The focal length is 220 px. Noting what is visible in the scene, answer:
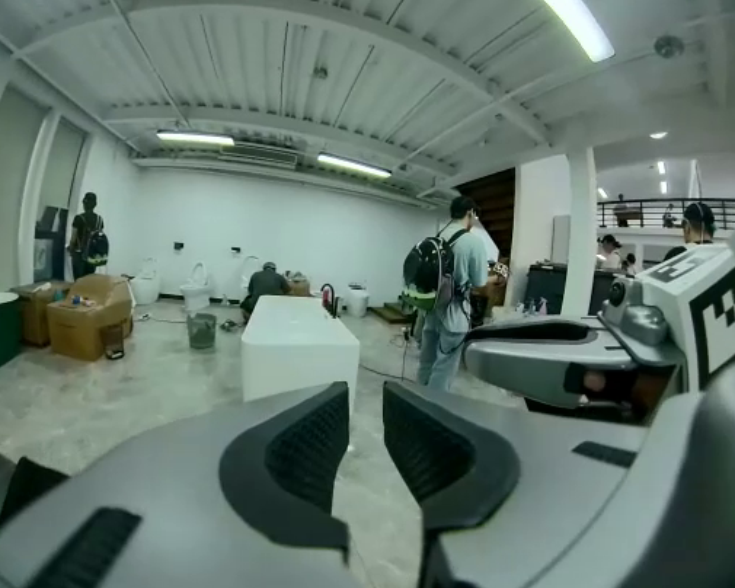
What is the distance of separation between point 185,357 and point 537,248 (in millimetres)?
4469

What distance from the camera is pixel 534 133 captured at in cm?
162.8

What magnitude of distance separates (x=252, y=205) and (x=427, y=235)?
12.607ft

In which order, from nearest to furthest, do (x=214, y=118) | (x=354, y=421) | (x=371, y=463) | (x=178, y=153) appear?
(x=371, y=463)
(x=354, y=421)
(x=214, y=118)
(x=178, y=153)

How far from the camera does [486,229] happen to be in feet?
12.841

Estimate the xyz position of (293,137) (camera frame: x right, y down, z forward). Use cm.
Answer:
(-114.5, -239.3, 279.7)

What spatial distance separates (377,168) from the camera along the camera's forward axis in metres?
3.030

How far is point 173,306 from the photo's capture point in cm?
299.2

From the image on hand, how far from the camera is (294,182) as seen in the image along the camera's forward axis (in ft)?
12.469

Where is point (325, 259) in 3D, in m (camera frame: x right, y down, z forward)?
(-0.840, -0.676, 4.287)

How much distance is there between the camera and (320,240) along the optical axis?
418.7cm

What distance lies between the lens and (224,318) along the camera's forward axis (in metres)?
3.033

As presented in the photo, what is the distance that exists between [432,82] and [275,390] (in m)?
2.900

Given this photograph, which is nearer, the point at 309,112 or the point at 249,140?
the point at 309,112

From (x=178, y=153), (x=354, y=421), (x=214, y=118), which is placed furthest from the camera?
(x=178, y=153)

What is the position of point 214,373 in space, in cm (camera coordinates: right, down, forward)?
(-133.6, 72.4, 167.3)

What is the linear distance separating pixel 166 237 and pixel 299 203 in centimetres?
265.1

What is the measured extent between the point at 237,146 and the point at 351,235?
2.610 metres

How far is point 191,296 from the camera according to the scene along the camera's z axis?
2991mm

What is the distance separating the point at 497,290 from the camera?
8.730 ft

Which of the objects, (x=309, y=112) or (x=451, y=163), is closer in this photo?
(x=309, y=112)

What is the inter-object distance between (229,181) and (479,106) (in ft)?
13.600
